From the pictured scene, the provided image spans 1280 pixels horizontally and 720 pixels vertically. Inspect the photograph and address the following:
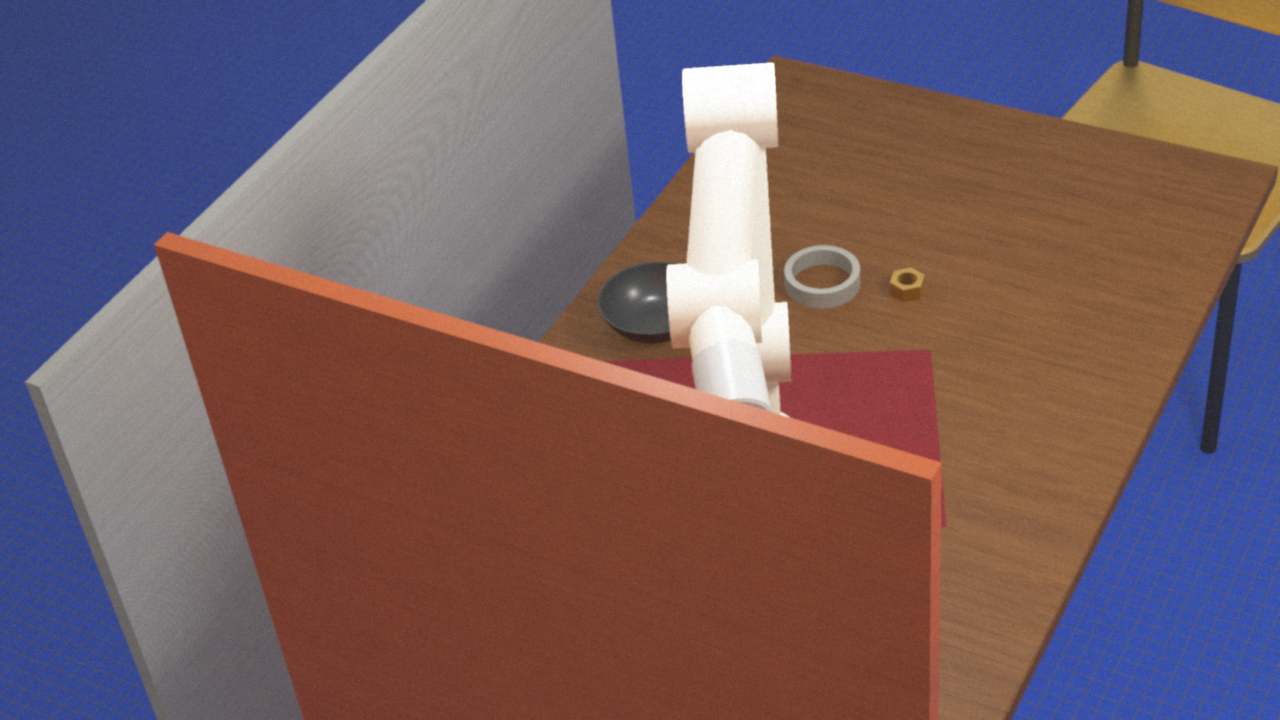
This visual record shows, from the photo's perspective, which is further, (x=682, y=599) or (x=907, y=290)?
(x=907, y=290)

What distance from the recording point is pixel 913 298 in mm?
2548

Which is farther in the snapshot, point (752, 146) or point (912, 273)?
point (912, 273)

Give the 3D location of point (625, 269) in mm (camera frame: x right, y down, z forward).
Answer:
(-18, -113, 2575)

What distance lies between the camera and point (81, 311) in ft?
13.773

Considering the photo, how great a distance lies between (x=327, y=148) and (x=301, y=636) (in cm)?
64.6

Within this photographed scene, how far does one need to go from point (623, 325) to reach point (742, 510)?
0.887 metres

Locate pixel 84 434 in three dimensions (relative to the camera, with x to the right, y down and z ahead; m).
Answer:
(-0.607, 0.081, 2.254)

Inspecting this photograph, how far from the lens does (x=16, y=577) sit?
143.91 inches

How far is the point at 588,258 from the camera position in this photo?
3.241 metres

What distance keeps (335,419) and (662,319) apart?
74.1 cm

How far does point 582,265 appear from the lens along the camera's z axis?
10.593 feet

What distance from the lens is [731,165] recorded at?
2102mm

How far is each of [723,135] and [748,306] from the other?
177 millimetres

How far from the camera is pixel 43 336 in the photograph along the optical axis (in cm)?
414.9

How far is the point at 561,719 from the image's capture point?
2.039 m

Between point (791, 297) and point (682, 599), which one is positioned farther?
point (791, 297)
